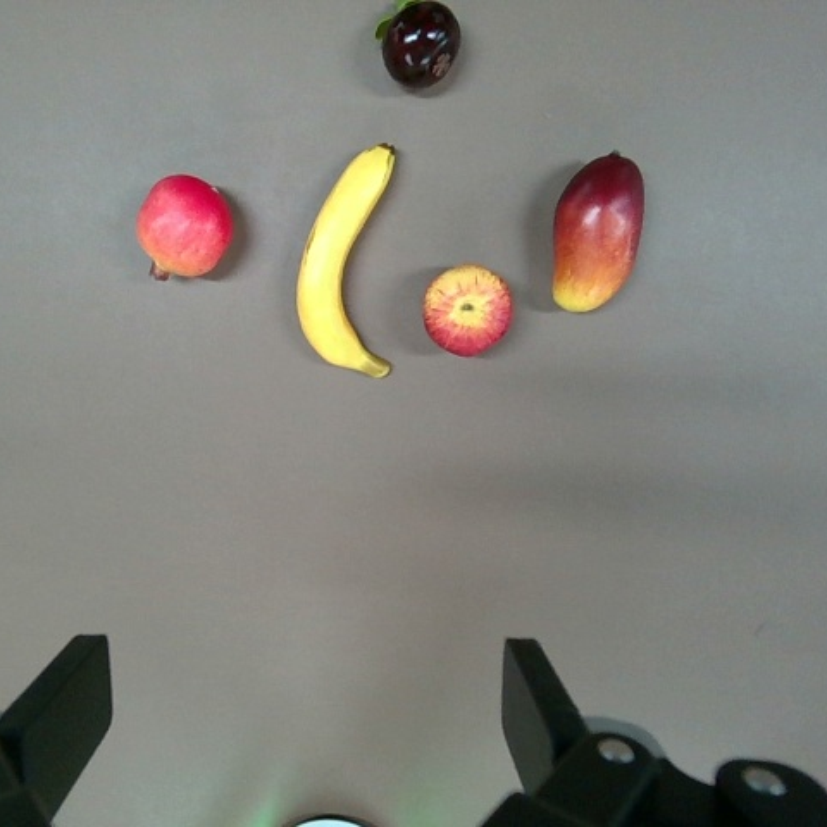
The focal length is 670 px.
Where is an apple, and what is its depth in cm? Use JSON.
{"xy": [467, 300], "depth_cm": 51.8}
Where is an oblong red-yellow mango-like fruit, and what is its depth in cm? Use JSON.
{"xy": [602, 205], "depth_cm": 50.4}
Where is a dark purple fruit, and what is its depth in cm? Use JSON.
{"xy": [421, 42], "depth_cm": 50.1}
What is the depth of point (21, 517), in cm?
65.8
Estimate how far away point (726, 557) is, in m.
0.612
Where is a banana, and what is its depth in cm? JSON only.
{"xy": [352, 198], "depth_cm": 53.9}
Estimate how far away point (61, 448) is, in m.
0.639
